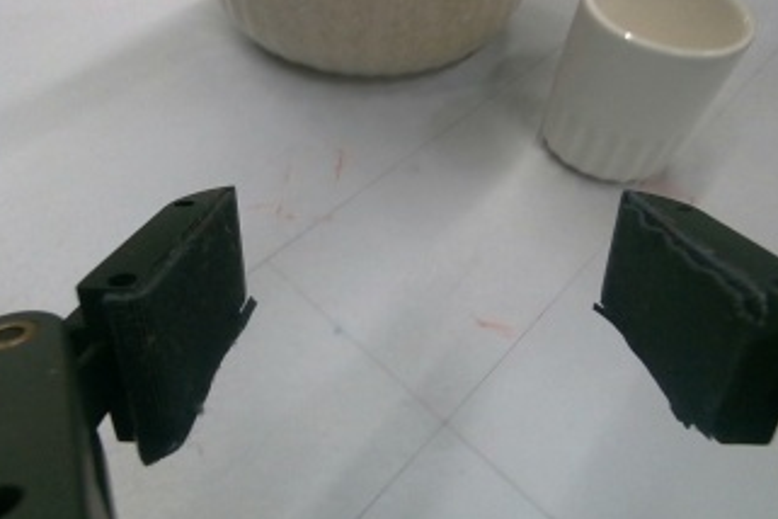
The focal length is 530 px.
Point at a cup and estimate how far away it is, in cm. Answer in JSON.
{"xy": [679, 25], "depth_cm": 22.2}
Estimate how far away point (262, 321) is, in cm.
19.2
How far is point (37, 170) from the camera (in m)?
0.229
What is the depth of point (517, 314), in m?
0.199
